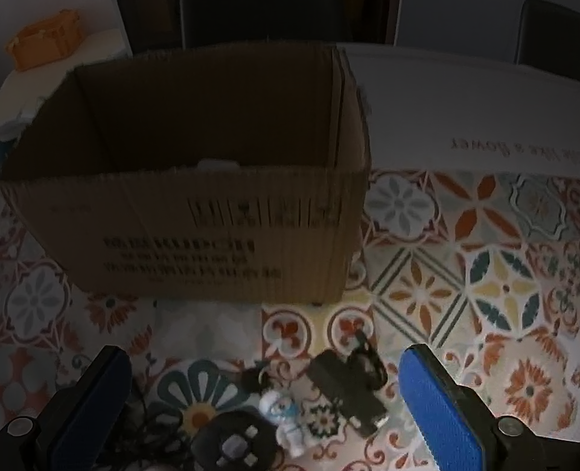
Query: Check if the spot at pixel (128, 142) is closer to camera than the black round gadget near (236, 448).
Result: no
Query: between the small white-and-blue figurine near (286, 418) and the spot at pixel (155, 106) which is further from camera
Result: the spot at pixel (155, 106)
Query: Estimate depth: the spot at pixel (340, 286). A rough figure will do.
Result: approximately 0.27 m
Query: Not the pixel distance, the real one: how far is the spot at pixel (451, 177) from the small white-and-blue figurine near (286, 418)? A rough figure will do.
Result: approximately 0.31 m
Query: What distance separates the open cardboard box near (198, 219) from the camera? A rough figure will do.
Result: approximately 0.21 m
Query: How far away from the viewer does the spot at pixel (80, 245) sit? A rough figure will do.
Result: approximately 0.23 m
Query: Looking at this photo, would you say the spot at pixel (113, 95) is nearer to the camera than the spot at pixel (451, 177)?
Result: yes
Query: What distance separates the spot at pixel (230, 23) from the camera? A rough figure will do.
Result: approximately 0.76 m
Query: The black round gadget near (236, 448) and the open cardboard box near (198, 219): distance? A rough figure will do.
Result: approximately 0.15 m
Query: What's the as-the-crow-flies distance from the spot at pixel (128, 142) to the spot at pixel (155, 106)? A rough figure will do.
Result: approximately 0.06 m
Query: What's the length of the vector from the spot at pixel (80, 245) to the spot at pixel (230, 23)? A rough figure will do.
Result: approximately 0.72 m
